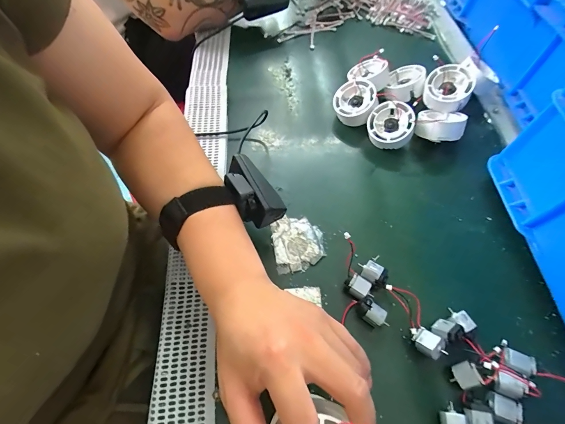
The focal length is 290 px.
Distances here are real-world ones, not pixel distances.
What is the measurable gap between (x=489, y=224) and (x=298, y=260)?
0.705 ft

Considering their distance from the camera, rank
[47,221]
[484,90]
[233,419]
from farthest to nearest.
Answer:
[484,90] → [233,419] → [47,221]

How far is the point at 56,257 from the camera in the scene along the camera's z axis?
0.152m

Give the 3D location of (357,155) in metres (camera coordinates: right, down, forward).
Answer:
(0.097, -0.073, 0.381)

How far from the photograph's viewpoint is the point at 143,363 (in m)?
0.279

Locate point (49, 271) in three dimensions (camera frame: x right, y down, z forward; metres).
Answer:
(-0.118, 0.030, 0.150)

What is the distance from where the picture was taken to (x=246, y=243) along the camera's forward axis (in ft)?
0.818

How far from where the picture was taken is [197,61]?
18.29 inches

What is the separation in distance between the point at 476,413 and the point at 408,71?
39.7 cm

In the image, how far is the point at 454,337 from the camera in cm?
24.9

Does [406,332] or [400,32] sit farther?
[400,32]

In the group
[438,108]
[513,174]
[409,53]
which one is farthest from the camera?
[409,53]

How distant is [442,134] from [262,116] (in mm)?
215

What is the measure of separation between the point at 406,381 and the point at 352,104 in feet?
1.068

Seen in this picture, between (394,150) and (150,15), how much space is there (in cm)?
40.7

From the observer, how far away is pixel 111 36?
229mm

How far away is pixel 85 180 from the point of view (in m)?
0.173

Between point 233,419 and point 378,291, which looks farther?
point 378,291

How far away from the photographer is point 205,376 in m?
0.252

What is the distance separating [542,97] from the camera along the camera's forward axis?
36.1 centimetres

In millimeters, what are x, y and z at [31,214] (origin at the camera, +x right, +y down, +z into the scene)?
(-122, 1, 143)

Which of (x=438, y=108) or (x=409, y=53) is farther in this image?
(x=409, y=53)

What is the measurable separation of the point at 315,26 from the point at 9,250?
1.810 feet
